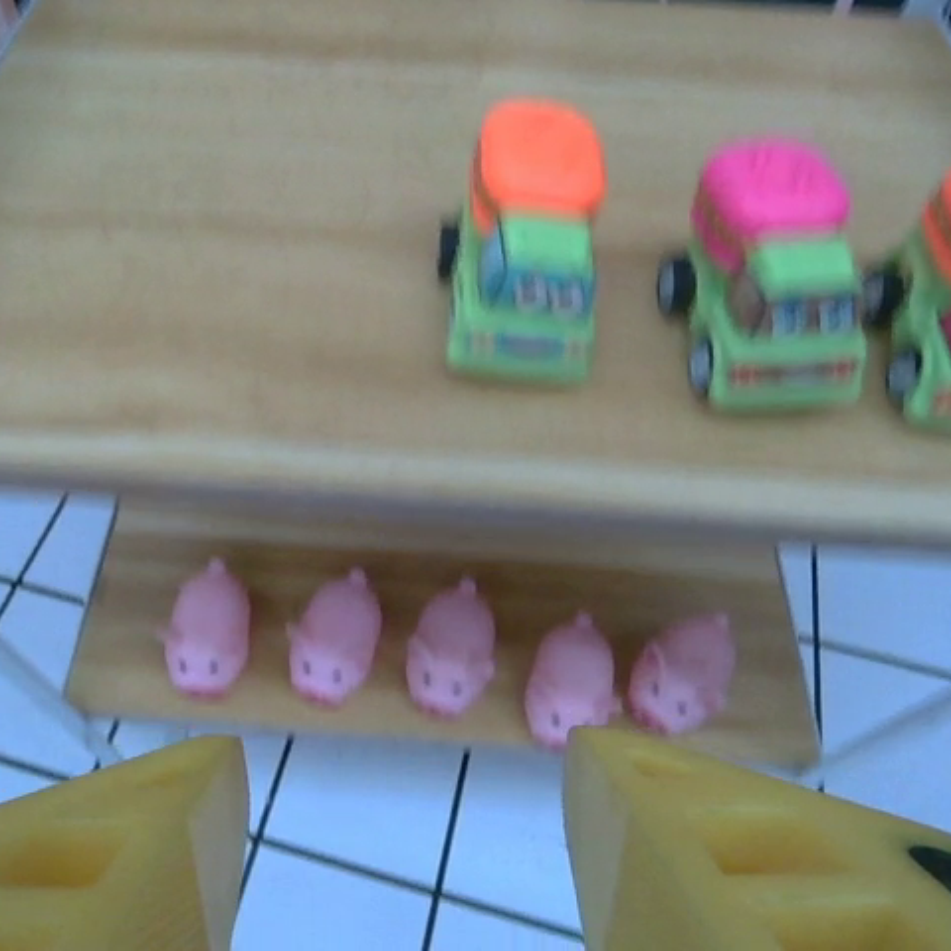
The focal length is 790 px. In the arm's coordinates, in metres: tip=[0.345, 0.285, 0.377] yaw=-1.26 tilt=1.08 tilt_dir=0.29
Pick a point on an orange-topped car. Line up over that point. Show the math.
Orange-topped car: at (948, 292)
Spot straight below the gripper: (396, 827)
Error right in the picture: about 0.112 m
Error up in the picture: about 0.093 m
Picture right, in the arm's axes = (cos(yaw), sin(yaw)) = (cos(-1.26), sin(-1.26)) = (0.306, -0.952)
Picture up, in the arm's axes = (-sin(yaw), cos(yaw)) = (0.952, 0.306)
Move = error right * picture right + error up * picture up = 0.112 * (0.306, -0.952) + 0.093 * (0.952, 0.306) = (0.123, -0.078) m
Target = tip + move = (0.345, 0.285) + (0.123, -0.078) = (0.468, 0.207) m
Length of the move = sqrt(0.123^2 + (-0.078)^2) = 0.146 m
Lined up before moving (within 0.02 m)? 0.146 >= 0.02, so no
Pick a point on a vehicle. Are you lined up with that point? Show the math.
Vehicle: at (767, 282)
Spot straight below the gripper: (396, 827)
Error right in the picture: about 0.070 m
Error up in the picture: about 0.086 m
Picture right, in the arm's axes = (cos(yaw), sin(yaw)) = (cos(-1.26), sin(-1.26)) = (0.306, -0.952)
Picture up, in the arm's axes = (-sin(yaw), cos(yaw)) = (0.952, 0.306)
Move = error right * picture right + error up * picture up = 0.070 * (0.306, -0.952) + 0.086 * (0.952, 0.306) = (0.103, -0.040) m
Target = tip + move = (0.345, 0.285) + (0.103, -0.040) = (0.448, 0.245) m
Length of the move = sqrt(0.103^2 + (-0.040)^2) = 0.110 m
Lined up (within 0.02 m)? 0.110 >= 0.02, so no
